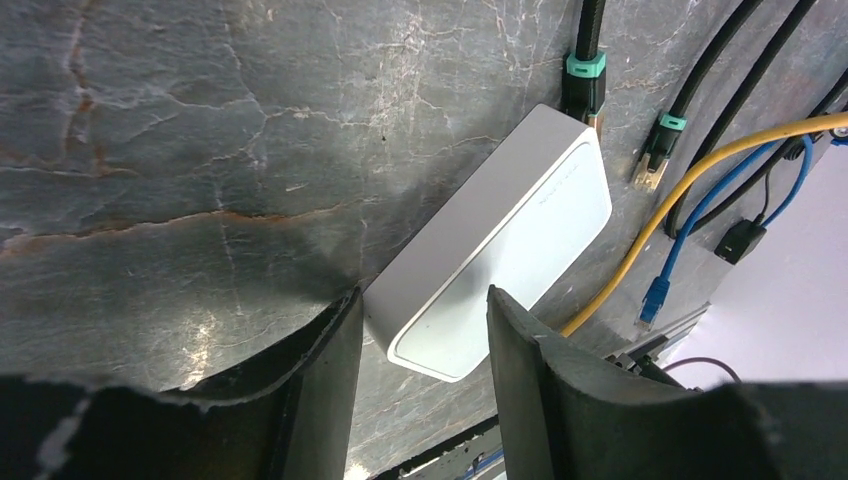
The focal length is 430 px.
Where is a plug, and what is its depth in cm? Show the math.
Position in the image: (746, 232)
Endpoints: (723, 259), (756, 221)
Size in pixels = √((756 - 723)² + (259 - 221)²) = 50 px
True size ≈ 6.0 cm
Distance from the camera = focal length × true size / size in pixels = 430 × 6.0 / 50 = 51.6 cm
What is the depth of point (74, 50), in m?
0.071
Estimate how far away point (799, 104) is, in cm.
36.7
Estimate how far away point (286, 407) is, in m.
0.065
